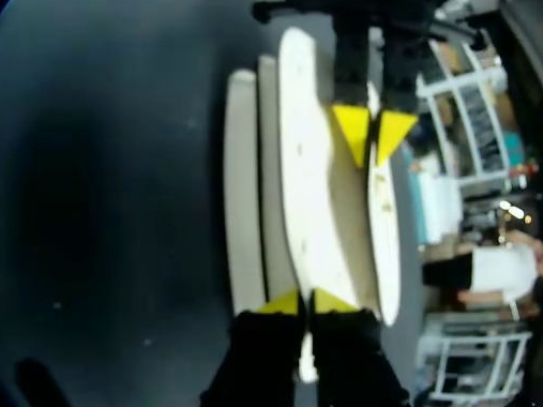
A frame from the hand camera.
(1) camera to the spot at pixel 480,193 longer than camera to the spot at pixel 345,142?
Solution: Yes
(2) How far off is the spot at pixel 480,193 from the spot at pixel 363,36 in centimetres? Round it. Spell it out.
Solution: Three hundred thirty-six centimetres
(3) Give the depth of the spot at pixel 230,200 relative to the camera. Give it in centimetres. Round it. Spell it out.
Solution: Fourteen centimetres
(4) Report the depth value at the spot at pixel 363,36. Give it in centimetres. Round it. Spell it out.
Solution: Ten centimetres
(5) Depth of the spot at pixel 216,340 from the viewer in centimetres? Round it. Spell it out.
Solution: Twelve centimetres
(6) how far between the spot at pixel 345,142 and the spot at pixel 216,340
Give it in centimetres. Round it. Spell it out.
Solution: Fifteen centimetres
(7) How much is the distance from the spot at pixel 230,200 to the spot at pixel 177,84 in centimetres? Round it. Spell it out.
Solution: Nine centimetres
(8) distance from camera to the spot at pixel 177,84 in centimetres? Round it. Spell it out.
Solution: Thirteen centimetres
